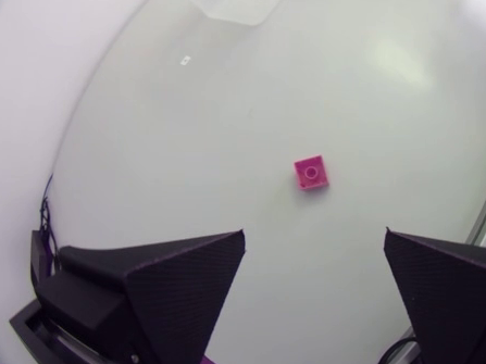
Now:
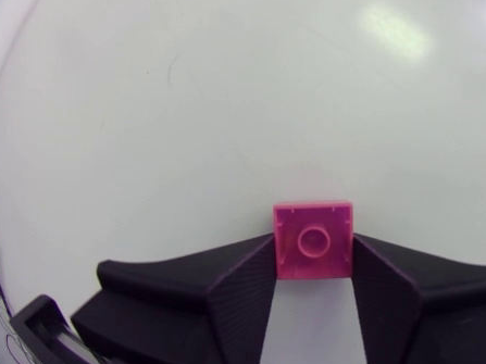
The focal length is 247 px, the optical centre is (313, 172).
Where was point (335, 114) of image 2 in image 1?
[325, 127]
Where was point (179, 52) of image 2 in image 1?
[254, 107]
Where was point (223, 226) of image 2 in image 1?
[282, 178]
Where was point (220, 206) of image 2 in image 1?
[281, 170]
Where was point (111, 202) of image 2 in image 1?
[221, 178]
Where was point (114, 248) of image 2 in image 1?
[221, 201]
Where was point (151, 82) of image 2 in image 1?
[242, 120]
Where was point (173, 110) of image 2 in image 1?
[256, 132]
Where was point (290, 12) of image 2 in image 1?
[303, 85]
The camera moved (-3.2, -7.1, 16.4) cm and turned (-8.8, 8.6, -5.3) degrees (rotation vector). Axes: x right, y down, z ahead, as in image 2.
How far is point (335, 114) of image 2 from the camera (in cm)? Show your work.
Match in image 1: (325, 127)
Lens distortion: small
With the camera's turn undone = (325, 127) rotated by (8.8, -8.6, 5.3) degrees = (294, 86)
Disparity in x = 294 − 335 = -41 px
Pixels from centre = 294 − 313 = -19 px
Depth = (focal length × move right − pixels from centre × move ahead) ÷ disparity = (247 × (-3.2) − (-19) × 16.4) ÷ (-41) = (-790.4 − (-311.6)) ÷ (-41) = -478.8 ÷ (-41) = 11.7 cm
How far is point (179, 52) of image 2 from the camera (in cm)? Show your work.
Match in image 1: (254, 107)
Lens distortion: too large to triangulate
Depth by eye ≈ 12.1 cm
